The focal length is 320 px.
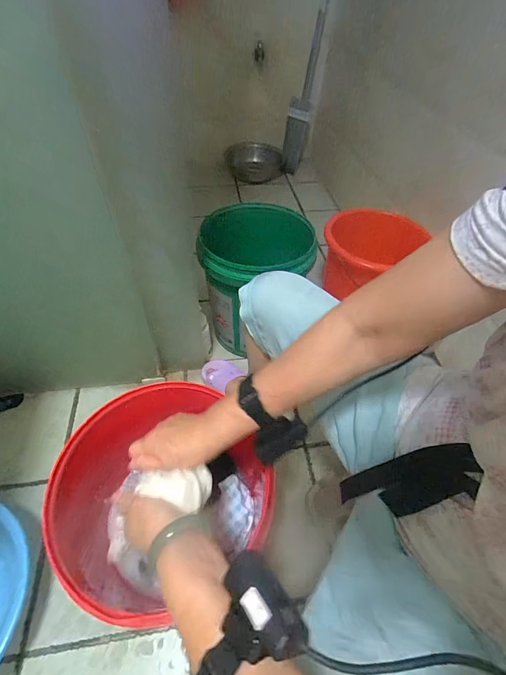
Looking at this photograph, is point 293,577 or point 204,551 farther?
point 293,577

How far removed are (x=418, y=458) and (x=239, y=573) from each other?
248 millimetres

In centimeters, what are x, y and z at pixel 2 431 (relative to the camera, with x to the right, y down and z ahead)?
(-65.1, 24.4, 83.1)

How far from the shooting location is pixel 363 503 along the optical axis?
0.453 meters

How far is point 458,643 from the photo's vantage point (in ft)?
0.953

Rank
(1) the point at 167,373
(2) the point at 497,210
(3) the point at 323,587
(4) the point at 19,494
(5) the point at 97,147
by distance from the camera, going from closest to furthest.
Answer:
1. (2) the point at 497,210
2. (3) the point at 323,587
3. (5) the point at 97,147
4. (4) the point at 19,494
5. (1) the point at 167,373

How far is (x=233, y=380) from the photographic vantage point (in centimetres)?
87.2

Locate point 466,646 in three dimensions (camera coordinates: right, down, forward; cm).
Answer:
(19.3, 27.9, 28.8)

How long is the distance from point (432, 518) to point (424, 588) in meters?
0.074

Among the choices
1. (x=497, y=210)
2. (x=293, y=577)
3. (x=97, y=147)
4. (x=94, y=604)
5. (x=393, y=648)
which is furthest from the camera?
(x=293, y=577)

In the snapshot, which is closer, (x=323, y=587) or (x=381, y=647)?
(x=381, y=647)

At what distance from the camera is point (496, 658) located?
0.275 meters

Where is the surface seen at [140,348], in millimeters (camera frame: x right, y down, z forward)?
(-299, 30, 850)

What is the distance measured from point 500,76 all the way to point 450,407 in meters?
0.899

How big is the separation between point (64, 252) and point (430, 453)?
701mm

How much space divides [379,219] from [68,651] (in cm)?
127.2

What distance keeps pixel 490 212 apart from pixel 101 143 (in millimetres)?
564

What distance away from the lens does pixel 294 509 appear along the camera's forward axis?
0.732m

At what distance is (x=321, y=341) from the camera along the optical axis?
0.338 m

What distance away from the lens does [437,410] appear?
0.408 metres

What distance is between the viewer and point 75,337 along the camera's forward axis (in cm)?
77.5

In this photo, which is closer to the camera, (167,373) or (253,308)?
(253,308)

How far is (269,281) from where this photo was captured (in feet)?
1.678
